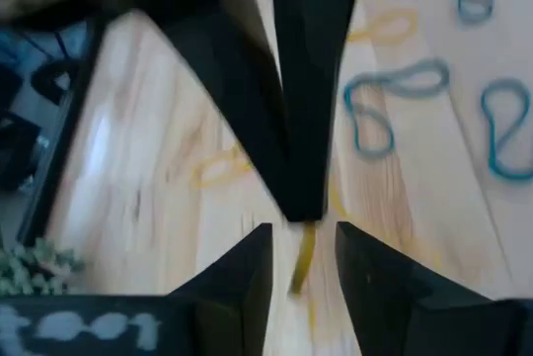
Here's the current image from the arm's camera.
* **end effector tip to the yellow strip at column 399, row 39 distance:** 9.4 inches
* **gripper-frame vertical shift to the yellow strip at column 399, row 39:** up 3.0 inches
